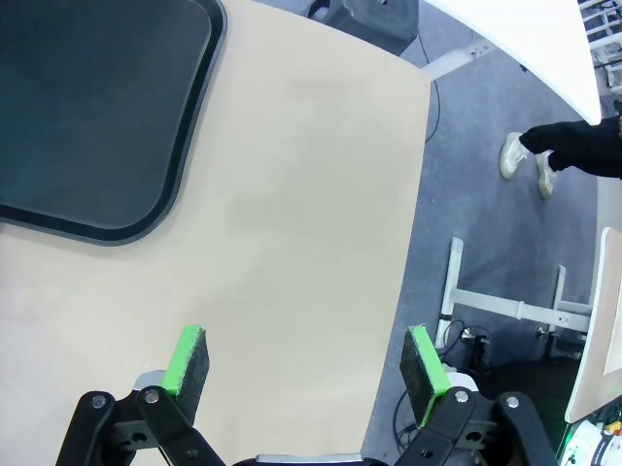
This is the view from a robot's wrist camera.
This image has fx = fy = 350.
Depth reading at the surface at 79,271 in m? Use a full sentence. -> In camera coordinates, the surface at 79,271 has a depth of 0.26 meters.
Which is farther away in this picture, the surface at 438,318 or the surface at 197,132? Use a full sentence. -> In terms of distance to the camera, between the surface at 438,318 and the surface at 197,132 the larger belongs to the surface at 438,318.
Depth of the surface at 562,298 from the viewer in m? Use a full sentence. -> The depth of the surface at 562,298 is 1.73 meters.
